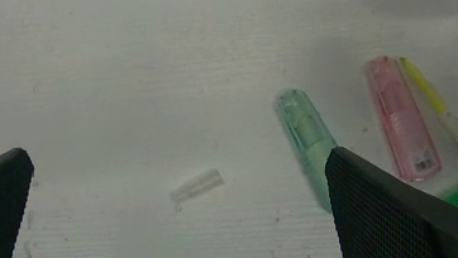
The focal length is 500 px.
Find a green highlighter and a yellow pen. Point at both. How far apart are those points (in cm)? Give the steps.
Green highlighter: pixel (309, 134), depth ≈ 32.0 cm
Yellow pen: pixel (454, 128), depth ≈ 33.4 cm
Gap across the image ≈ 10.3 cm
Depth gap = 33.4 − 32.0 = 1.4 cm
Distance = √(gap across the image² + depth gap²) = √(10.3² + 1.4²) = 10.4 cm
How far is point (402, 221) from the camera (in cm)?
9.7
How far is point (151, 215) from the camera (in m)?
0.319
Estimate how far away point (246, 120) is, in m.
0.327
